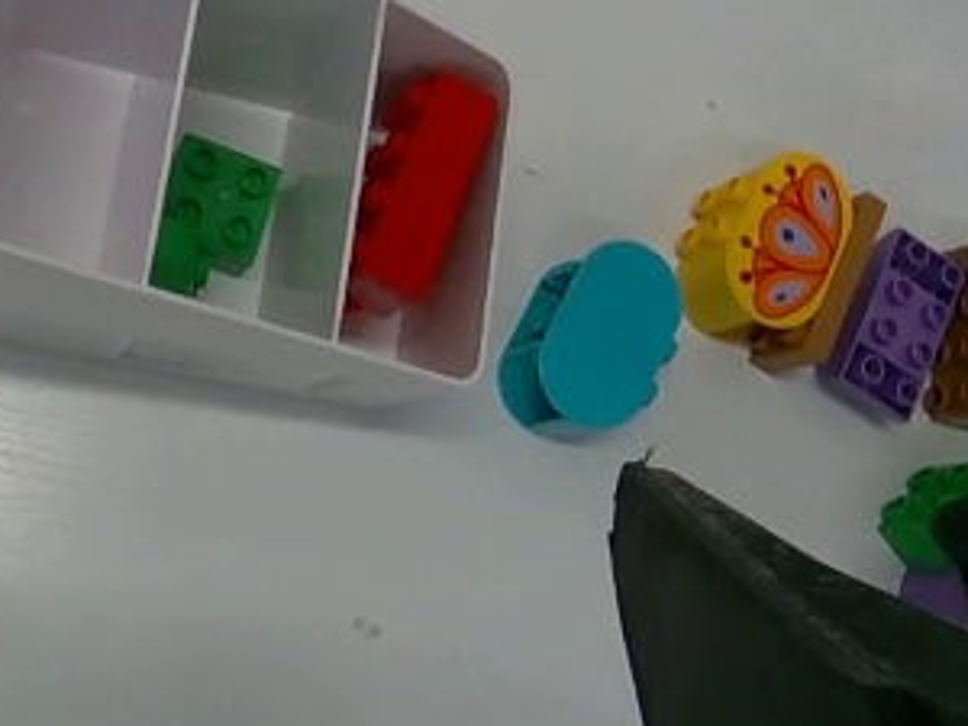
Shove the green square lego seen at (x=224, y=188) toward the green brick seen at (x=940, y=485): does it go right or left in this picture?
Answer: right
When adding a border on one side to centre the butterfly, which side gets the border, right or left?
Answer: right
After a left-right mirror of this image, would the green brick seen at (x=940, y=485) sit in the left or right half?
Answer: left
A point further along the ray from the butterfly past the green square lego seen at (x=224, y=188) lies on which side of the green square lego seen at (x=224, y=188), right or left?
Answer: left
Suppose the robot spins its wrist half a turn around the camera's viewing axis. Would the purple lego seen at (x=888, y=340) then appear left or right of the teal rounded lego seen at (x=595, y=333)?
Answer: left
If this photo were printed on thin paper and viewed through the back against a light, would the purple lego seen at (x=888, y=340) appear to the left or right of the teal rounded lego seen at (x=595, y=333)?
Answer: left
